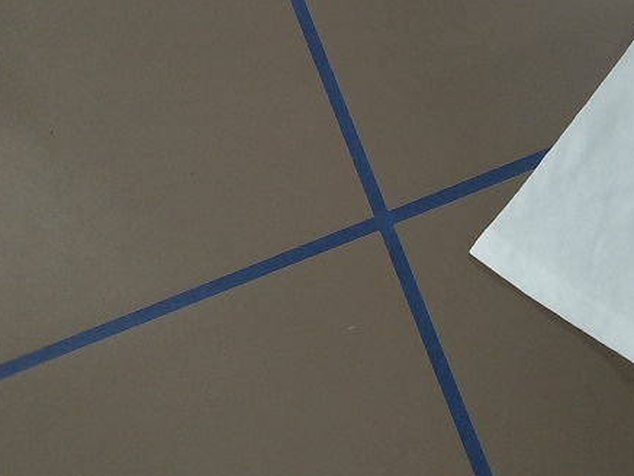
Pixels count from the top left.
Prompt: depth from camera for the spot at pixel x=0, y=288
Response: 501 millimeters

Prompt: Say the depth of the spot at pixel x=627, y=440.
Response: 398 millimeters

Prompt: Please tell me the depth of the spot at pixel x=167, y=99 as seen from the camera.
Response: 508 millimeters

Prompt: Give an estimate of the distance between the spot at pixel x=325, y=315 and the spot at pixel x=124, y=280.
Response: 145 millimeters

